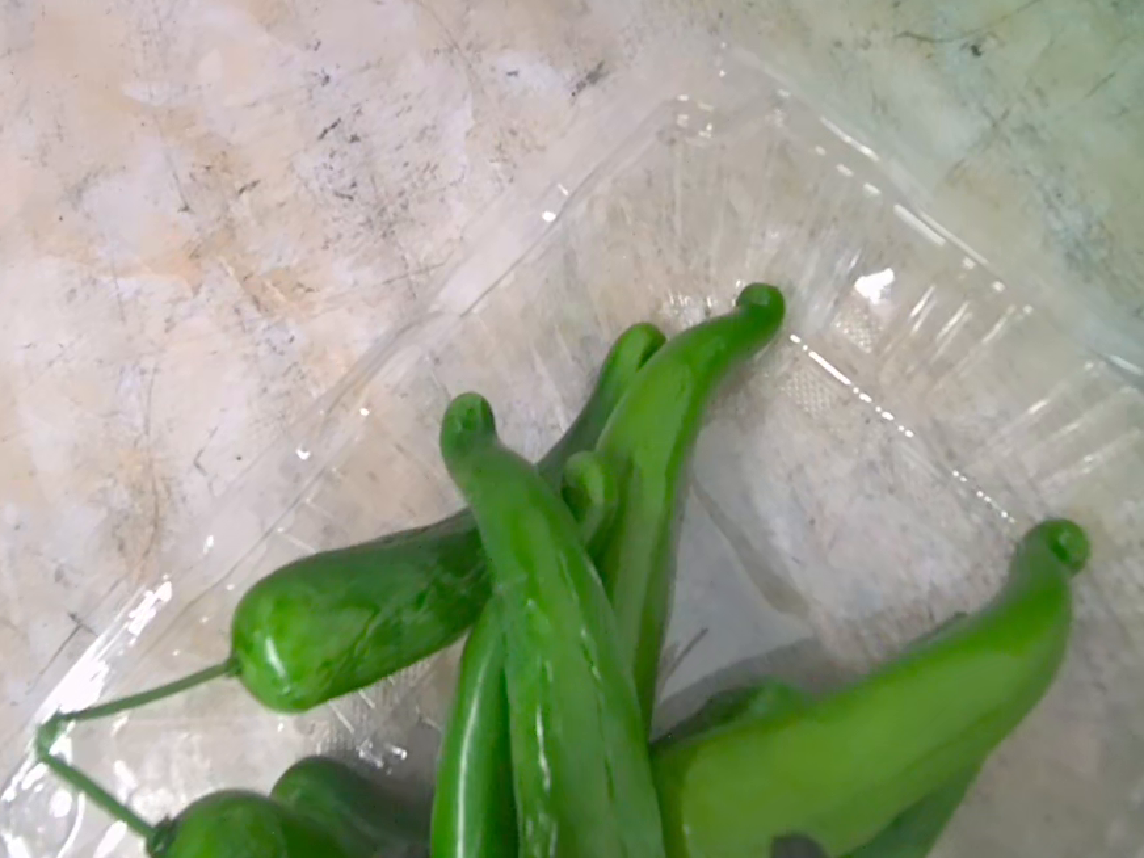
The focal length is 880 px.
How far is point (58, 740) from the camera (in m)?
0.184
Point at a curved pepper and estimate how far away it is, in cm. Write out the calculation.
Location: (592, 853)
Edge pixels: (513, 781), (648, 762)
Apparent size = √((648 - 513)² + (781 - 762)²) = 136 px
True size ≈ 1.8 cm
Depth = focal length · true size / apparent size = 880 · 1.8 / 136 = 11.6 cm
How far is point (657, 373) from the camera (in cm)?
16.7
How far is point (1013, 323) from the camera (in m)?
0.196
